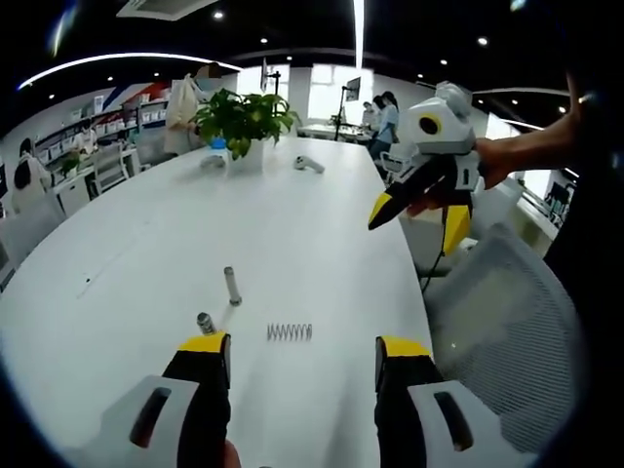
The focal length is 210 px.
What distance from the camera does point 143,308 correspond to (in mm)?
217

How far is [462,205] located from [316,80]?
574.9 centimetres

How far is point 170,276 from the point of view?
0.276 metres

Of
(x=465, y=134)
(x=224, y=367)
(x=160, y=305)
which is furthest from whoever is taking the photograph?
(x=160, y=305)

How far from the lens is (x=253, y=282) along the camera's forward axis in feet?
0.950

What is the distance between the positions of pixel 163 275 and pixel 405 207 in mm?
370

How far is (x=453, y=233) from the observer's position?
13.8 centimetres

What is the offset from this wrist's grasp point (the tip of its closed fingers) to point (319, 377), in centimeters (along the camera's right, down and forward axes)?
(1.0, 8.3, 6.6)

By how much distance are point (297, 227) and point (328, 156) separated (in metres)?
0.789

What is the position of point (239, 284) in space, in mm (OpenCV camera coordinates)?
(-97, 60, 284)

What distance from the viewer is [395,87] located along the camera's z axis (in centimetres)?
368.7

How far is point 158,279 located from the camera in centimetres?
26.6

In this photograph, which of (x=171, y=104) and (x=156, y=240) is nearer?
(x=156, y=240)

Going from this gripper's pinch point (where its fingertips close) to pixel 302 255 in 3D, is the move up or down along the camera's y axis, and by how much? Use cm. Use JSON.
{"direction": "up", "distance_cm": 3.6}

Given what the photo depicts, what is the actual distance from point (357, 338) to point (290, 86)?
5942 mm

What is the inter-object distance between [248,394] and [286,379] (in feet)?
0.141

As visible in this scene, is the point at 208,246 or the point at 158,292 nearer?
the point at 158,292

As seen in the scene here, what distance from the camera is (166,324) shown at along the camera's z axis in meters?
0.207

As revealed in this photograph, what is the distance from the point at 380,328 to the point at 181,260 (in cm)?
32.9

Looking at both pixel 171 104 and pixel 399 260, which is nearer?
pixel 399 260

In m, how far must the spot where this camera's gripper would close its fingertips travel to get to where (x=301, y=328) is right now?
0.126

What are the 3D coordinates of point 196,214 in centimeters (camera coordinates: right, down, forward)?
(-26.4, -6.6, 44.2)

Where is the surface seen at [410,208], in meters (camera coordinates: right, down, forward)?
(0.136, -0.045, 0.243)

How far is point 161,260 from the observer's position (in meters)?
0.302

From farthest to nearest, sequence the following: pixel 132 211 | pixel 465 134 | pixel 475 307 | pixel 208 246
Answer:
pixel 132 211 > pixel 208 246 > pixel 475 307 > pixel 465 134

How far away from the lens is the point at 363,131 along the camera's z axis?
2933 millimetres

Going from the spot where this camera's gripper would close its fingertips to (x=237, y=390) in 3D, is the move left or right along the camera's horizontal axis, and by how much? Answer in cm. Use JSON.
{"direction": "left", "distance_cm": 7.3}
